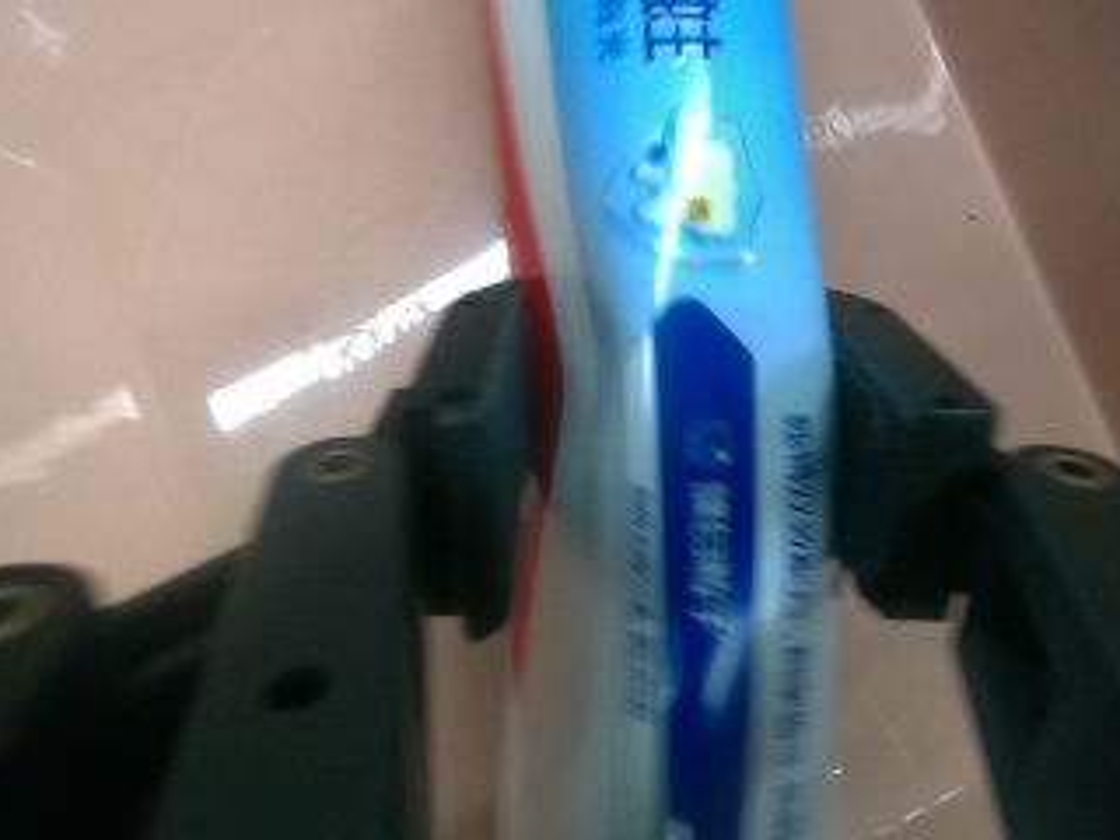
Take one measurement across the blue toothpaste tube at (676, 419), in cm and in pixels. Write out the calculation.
True size: about 3.3 cm
Endpoints: (558, 420), (827, 418)
Size in pixels = sqrt((827 - 558)^2 + (420 - 418)^2) = 269 px
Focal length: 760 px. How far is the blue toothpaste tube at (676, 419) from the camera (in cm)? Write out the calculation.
Distance from the camera = focal length * true size / size in pixels = 760 * 3.3 / 269 = 9.3 cm
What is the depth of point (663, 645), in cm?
8.9
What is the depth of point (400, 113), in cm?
14.8
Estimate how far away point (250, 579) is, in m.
0.063
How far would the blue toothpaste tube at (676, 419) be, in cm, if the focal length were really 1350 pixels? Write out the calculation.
Distance from the camera = focal length * true size / size in pixels = 1350 * 3.3 / 269 = 16.6 cm
